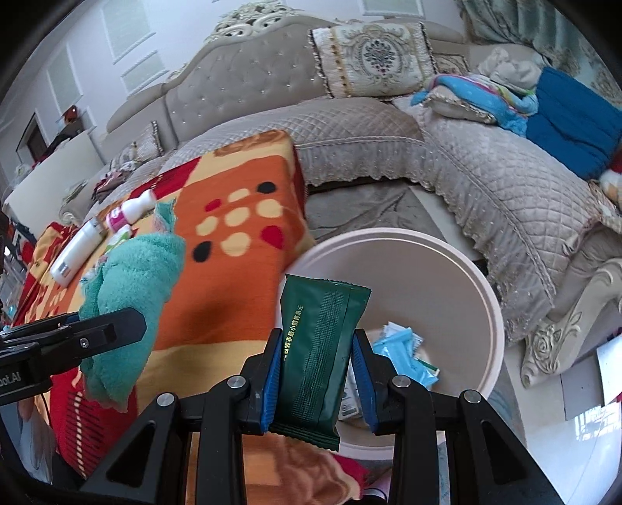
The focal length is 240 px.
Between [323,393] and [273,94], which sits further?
[273,94]

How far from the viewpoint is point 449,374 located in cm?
29.6

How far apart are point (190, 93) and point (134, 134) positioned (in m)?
0.61

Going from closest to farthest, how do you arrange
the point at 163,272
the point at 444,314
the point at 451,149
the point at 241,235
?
the point at 163,272 → the point at 241,235 → the point at 444,314 → the point at 451,149

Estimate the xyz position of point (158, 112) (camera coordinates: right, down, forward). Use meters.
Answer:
(-1.126, -1.197, 1.166)

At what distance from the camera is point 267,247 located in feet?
0.72

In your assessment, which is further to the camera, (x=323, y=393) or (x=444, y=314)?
(x=444, y=314)

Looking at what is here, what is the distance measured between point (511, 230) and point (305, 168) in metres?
0.84

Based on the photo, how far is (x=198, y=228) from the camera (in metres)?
0.27

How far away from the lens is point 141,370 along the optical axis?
0.349 feet

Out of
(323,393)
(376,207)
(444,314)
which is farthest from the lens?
(376,207)

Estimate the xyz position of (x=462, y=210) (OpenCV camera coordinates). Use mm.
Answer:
(507, -223, 679)

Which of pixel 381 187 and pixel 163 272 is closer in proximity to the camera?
pixel 163 272

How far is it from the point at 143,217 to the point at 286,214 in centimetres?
30.7

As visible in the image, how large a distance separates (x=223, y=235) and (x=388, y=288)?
0.806ft

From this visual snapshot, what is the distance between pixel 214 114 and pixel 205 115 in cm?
6.7

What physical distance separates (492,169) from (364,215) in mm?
565

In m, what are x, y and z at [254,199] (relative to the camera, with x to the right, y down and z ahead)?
(-0.071, -0.093, 0.276)

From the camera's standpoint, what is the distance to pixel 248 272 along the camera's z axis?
204mm

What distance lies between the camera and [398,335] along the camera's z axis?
370 millimetres

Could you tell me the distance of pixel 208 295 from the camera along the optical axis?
19.5cm

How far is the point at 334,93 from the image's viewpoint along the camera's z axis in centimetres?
105.5

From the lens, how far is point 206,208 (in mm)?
297
